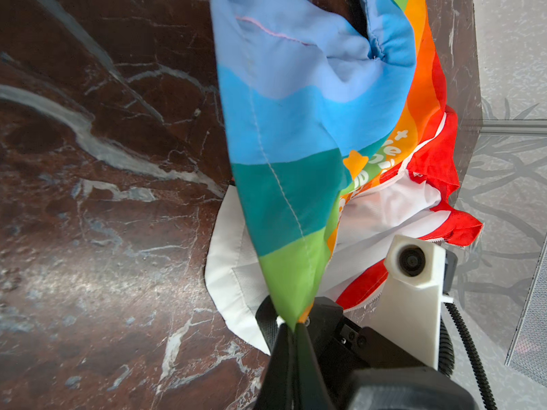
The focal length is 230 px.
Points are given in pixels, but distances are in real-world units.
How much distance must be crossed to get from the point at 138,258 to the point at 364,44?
235mm

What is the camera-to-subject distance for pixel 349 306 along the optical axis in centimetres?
29.7

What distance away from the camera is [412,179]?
13.26 inches

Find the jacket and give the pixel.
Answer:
(303,135)

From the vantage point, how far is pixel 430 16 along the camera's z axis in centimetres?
30.7

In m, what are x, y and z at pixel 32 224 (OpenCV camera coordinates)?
(-0.113, 0.009, 0.119)

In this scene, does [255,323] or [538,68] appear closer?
[255,323]

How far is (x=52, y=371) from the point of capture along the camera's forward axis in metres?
0.138

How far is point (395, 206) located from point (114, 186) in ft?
0.973

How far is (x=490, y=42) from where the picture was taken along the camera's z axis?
18.71 inches

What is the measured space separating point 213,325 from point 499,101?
891 mm

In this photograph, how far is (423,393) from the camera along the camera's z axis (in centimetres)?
9.4

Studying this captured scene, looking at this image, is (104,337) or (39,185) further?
(104,337)

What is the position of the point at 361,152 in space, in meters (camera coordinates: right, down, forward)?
(0.078, -0.043, 0.198)

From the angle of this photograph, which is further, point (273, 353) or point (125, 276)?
point (125, 276)

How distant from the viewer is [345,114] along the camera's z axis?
18.9cm

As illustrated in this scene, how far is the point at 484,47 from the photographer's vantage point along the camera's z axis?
490 mm

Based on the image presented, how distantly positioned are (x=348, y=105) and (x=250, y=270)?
0.504 ft
